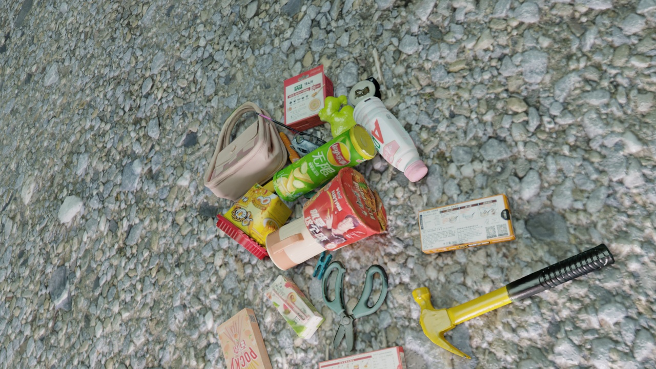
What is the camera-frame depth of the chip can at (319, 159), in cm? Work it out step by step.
Edges: (275, 192), (371, 139)
Actual size parallel to the image plane: about 21.8 cm
Size in the image = sqrt((371 - 275)^2 + (192 - 139)^2) = 110 px
Focal length: about 470 px
Distance from the camera = focal length * actual size / size in the image = 470 * 21.8 / 110 = 93.1 cm
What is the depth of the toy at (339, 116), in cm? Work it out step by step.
Edges: (326, 97), (347, 130)
Actual size parallel to the image plane: about 8.3 cm
Size in the image = sqrt((347 - 326)^2 + (130 - 97)^2) = 39 px
Distance from the camera = focal length * actual size / size in the image = 470 * 8.3 / 39 = 100.0 cm
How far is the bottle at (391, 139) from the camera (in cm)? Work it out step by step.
Edges: (362, 100), (420, 179)
Actual size parallel to the image plane: about 19.2 cm
Size in the image = sqrt((420 - 362)^2 + (179 - 100)^2) = 98 px
Distance from the camera = focal length * actual size / size in the image = 470 * 19.2 / 98 = 92.1 cm
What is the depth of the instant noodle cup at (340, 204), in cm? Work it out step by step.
Edges: (316, 241), (376, 192)
Actual size parallel to the image plane: about 14.4 cm
Size in the image = sqrt((376 - 316)^2 + (241 - 192)^2) = 77 px
Distance from the camera = focal length * actual size / size in the image = 470 * 14.4 / 77 = 87.9 cm
